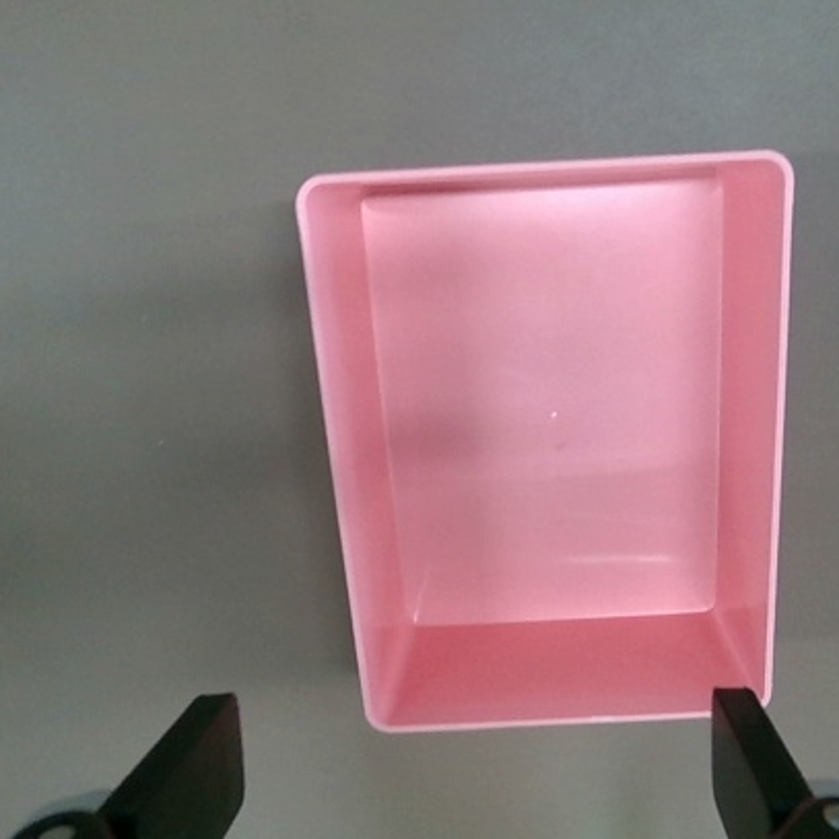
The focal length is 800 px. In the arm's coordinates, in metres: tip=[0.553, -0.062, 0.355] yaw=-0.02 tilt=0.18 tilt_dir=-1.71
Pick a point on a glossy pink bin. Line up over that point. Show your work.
Glossy pink bin: at (551, 339)
Spot straight below the gripper: (518, 345)
Gap right in the picture ≈ 0.021 m
Gap up in the picture ≈ 0.004 m
Picture right, in the arm's axes = (cos(yaw), sin(yaw)) = (cos(-0.02), sin(-0.02)) = (1.000, -0.020)
Picture up, in the arm's axes = (-sin(yaw), cos(yaw)) = (0.020, 1.000)
Move = gap right × picture right + gap up × picture up = 0.021 × (1.000, -0.020) + 0.004 × (0.020, 1.000) = (0.021, 0.004) m
New position = tip + move = (0.553, -0.062) + (0.021, 0.004) = (0.574, -0.058) m
Length of the move = √(0.021² + 0.004²) = 0.021 m
Lined up already (within 0.02 m)? 0.021 ≥ 0.02, so no
